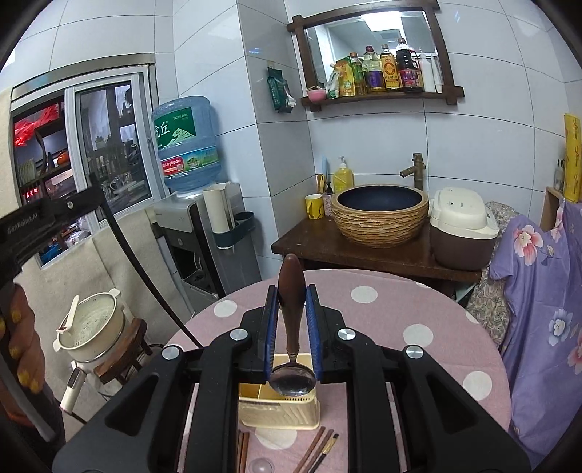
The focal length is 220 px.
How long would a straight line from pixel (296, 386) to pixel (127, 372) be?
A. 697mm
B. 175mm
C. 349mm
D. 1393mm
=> A
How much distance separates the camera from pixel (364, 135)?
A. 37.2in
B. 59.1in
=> A
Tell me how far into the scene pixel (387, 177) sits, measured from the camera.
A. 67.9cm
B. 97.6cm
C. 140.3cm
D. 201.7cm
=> B
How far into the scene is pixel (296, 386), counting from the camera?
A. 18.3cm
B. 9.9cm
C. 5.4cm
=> B
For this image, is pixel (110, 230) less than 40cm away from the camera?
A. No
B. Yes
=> A
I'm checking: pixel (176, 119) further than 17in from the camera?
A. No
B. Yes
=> B
